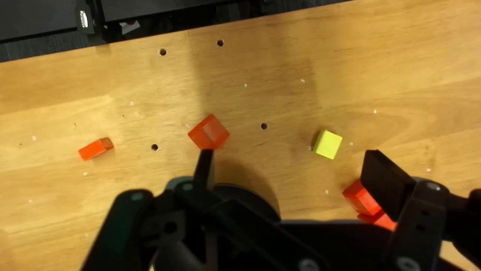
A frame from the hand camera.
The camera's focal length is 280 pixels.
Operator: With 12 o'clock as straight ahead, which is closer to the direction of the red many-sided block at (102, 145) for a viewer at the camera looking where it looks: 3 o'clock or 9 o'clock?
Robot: 9 o'clock
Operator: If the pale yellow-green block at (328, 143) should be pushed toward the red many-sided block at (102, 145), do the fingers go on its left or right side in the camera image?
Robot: right
